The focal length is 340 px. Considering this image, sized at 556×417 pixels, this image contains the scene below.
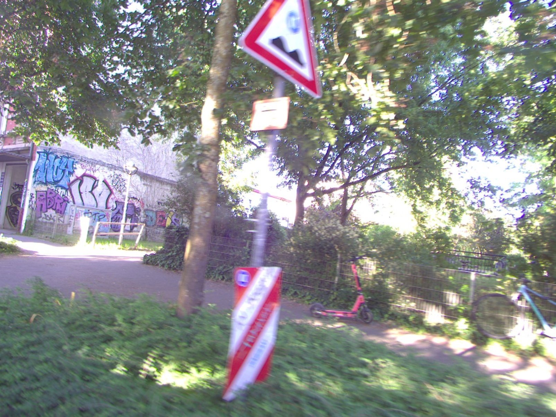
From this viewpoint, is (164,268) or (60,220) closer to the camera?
(164,268)

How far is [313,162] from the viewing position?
4039 millimetres

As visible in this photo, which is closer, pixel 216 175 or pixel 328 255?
pixel 216 175

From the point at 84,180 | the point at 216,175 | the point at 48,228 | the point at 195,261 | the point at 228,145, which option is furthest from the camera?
the point at 84,180

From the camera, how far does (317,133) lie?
141 inches

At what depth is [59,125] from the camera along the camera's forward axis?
33.2 ft

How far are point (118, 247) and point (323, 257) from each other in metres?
9.92

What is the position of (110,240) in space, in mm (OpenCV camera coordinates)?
(-8512, 1592, 17056)

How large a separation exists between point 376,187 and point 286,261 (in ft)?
55.9

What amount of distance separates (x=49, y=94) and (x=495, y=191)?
47.1ft

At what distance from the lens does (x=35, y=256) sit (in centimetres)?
1003

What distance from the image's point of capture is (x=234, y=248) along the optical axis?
404 inches

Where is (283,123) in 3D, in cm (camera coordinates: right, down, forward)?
(3, -52, 218)

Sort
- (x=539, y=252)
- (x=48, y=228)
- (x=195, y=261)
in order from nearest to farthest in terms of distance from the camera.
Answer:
1. (x=539, y=252)
2. (x=195, y=261)
3. (x=48, y=228)

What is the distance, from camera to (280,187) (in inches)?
578

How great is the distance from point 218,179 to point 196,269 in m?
6.18

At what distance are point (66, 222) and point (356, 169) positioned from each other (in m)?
14.8

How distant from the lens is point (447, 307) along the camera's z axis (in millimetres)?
7828

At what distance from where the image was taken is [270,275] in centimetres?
875

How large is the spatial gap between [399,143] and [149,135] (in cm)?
489

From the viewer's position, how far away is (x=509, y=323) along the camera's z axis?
681cm

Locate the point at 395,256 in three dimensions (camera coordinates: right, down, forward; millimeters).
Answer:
(2930, 1150, 8651)

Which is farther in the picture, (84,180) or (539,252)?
(84,180)
